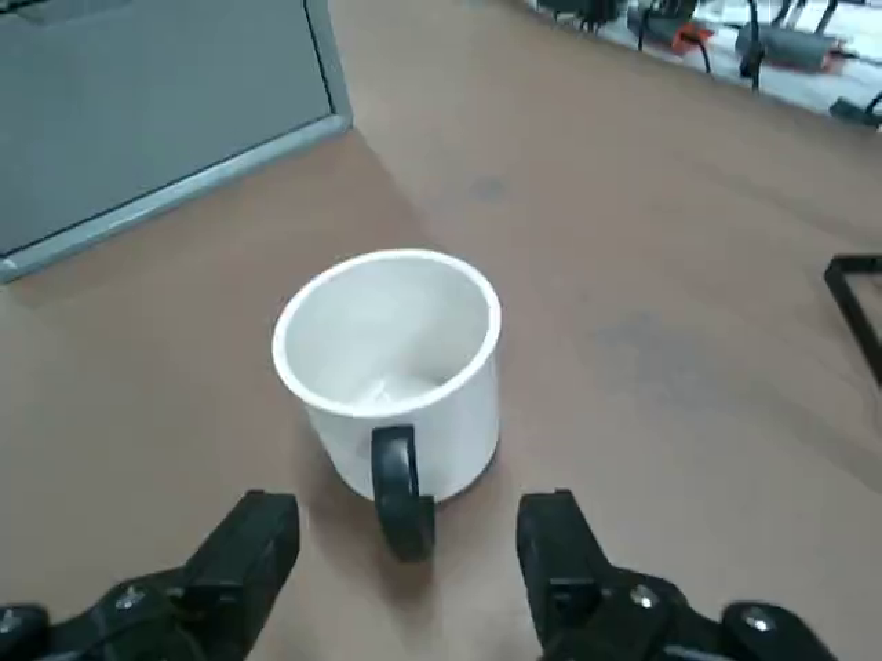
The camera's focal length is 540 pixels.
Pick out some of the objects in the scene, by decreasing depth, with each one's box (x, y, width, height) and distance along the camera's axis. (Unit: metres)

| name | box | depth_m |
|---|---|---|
| gray metal-framed panel | [0, 0, 353, 282] | 0.421 |
| white mug | [273, 249, 229, 311] | 0.291 |

